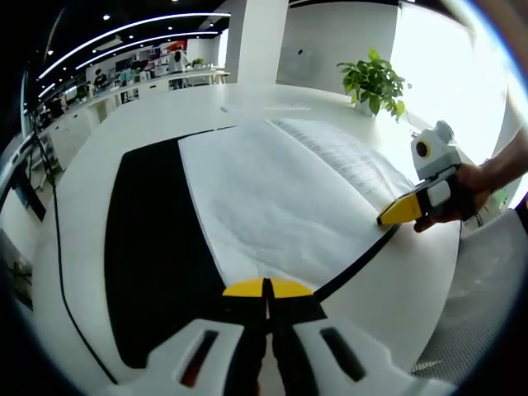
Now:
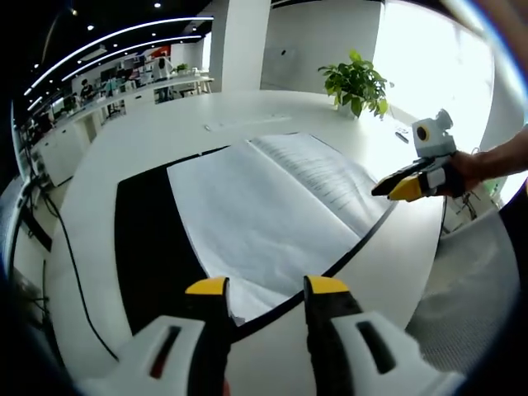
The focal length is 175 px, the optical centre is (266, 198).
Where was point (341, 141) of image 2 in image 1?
[361, 133]
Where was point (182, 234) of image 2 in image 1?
[188, 204]
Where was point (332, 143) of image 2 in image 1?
[352, 134]
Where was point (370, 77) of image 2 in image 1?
[388, 77]
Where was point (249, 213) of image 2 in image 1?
[270, 186]
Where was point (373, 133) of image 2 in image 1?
[390, 131]
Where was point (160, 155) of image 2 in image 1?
[171, 130]
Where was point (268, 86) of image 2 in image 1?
[284, 84]
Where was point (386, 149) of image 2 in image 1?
[404, 147]
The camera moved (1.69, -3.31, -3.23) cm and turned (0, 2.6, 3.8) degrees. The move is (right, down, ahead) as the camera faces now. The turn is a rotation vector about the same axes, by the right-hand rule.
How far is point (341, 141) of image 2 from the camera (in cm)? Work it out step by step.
Match in image 1: (361, 133)
Lens distortion: too large to triangulate
Estimated depth ≈ 47.0 cm
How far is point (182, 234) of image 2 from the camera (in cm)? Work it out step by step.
Match in image 1: (188, 204)
Lens distortion: too large to triangulate
Estimated depth ≈ 19.7 cm
